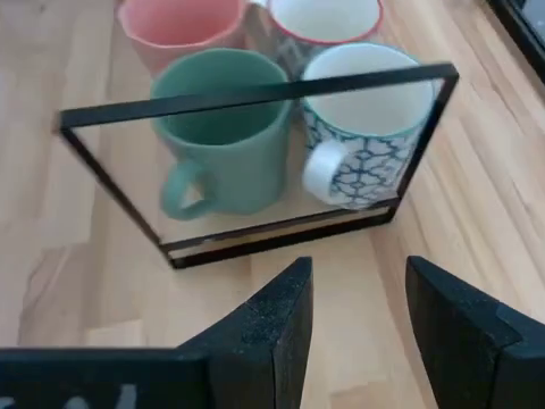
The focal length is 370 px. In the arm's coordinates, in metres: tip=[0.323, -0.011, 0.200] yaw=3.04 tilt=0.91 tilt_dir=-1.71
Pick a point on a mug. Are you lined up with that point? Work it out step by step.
Mug: pixel (226, 142)
Going straight down, the gripper lands at: (328, 370)
Error right in the picture ~ -0.070 m
Error up in the picture ~ 0.113 m
Picture right, in the arm's axes = (cos(yaw), sin(yaw)) = (cos(3.04), sin(3.04)) = (-0.995, 0.101)
Picture up, in the arm's axes = (-sin(yaw), cos(yaw)) = (-0.101, -0.995)
Move = error right * picture right + error up * picture up = -0.070 * (-0.995, 0.101) + 0.113 * (-0.101, -0.995) = (0.058, -0.120) m
Target = tip + move = (0.323, -0.011) + (0.058, -0.120) = (0.381, -0.131) m
Distance to move = sqrt(0.058**2 + (-0.120)**2) = 0.133 m
Lined up (within 0.02 m)? 0.133 >= 0.02, so no
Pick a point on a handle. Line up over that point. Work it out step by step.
Handle: pixel (329, 152)
Going straight down, the gripper lands at: (328, 370)
Error right in the picture ~ -0.006 m
Error up in the picture ~ 0.099 m
Picture right, in the arm's axes = (cos(yaw), sin(yaw)) = (cos(3.04), sin(3.04)) = (-0.995, 0.101)
Picture up, in the arm's axes = (-sin(yaw), cos(yaw)) = (-0.101, -0.995)
Move = error right * picture right + error up * picture up = -0.006 * (-0.995, 0.101) + 0.099 * (-0.101, -0.995) = (-0.004, -0.099) m
Target = tip + move = (0.323, -0.011) + (-0.004, -0.099) = (0.319, -0.110) m
Distance to move = sqrt((-0.004)**2 + (-0.099)**2) = 0.099 m
Lined up to begin with (within 0.02 m)? 0.099 >= 0.02, so no
